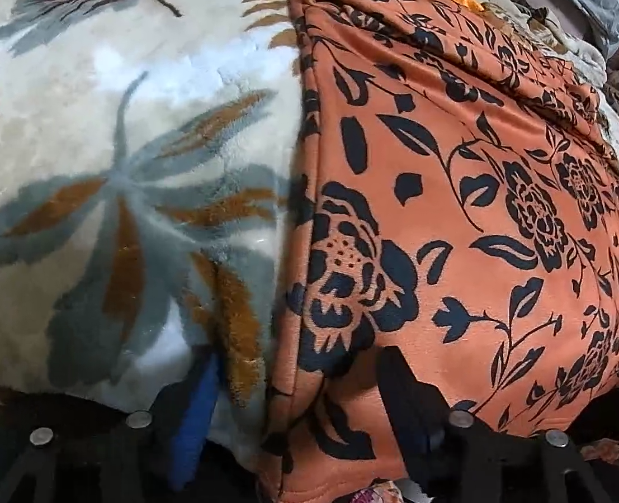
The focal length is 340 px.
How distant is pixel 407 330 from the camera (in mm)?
131

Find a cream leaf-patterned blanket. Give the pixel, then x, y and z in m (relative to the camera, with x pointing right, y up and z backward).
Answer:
(75, 150), at (-0.094, 0.042, -0.111)

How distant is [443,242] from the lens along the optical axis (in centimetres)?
14.6

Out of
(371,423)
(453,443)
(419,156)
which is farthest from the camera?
(419,156)

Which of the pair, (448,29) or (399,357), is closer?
(399,357)

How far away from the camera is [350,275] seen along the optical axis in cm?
12.4

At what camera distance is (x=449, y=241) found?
14.7 cm

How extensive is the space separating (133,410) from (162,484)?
73 mm

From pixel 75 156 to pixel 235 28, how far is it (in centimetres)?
11.5

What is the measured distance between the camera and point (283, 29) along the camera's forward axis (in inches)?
6.74

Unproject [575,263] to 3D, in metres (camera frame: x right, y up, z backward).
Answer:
(0.185, -0.006, -0.185)

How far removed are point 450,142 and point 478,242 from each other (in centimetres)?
5.7

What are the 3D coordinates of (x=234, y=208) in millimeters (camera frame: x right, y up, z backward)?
(-27, 16, -121)

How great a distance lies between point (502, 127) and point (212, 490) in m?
0.28

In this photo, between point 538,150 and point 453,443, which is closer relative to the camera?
point 453,443

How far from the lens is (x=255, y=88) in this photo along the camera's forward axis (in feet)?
0.47

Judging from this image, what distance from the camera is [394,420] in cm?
8.9

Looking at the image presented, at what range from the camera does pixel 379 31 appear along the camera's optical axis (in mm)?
209
